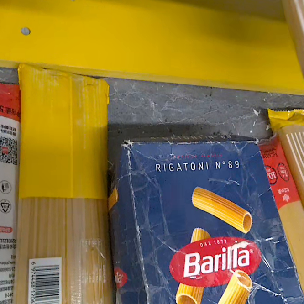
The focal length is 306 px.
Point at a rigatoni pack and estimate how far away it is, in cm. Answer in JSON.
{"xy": [206, 277], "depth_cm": 24.4}
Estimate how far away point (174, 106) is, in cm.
36.3
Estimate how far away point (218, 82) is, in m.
0.382
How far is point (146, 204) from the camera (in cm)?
24.4
